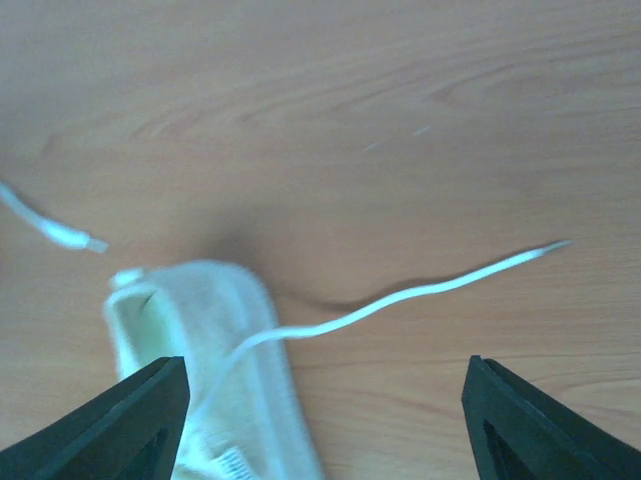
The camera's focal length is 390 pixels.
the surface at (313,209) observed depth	274 mm
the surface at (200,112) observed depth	319 mm
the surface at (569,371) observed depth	214 mm
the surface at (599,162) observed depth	239 mm
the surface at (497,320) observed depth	229 mm
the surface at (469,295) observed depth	236 mm
